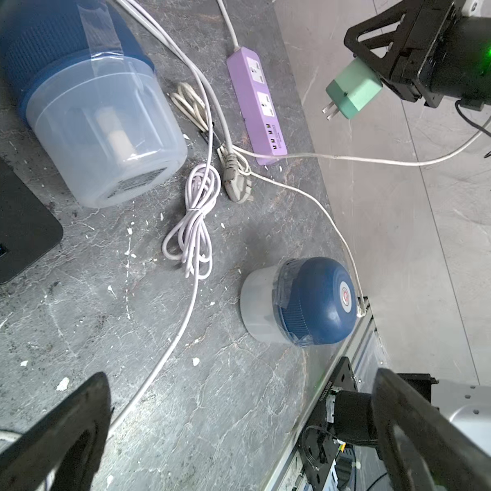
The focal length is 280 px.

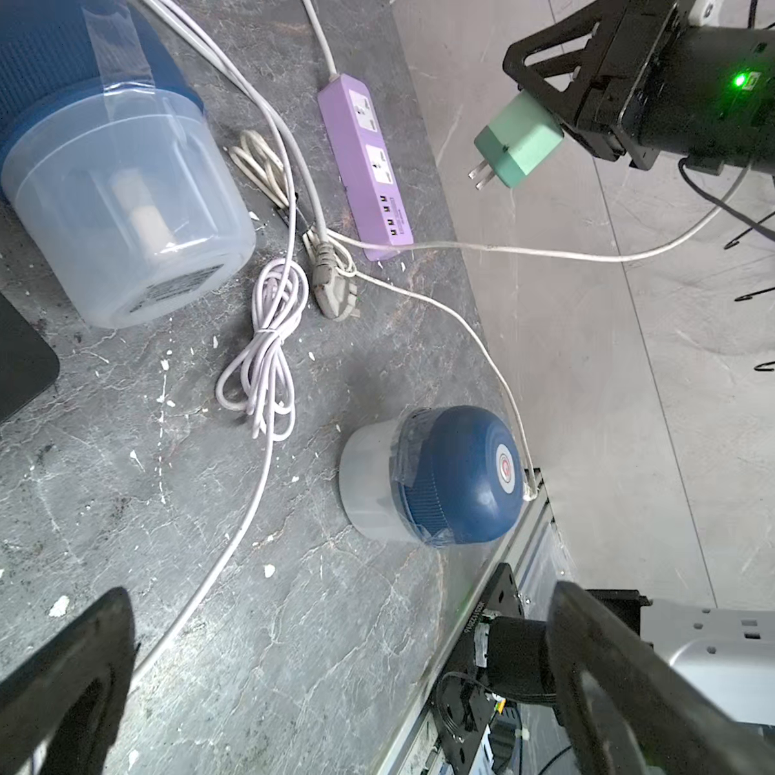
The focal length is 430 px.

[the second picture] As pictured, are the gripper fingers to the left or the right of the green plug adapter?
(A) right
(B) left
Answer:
B
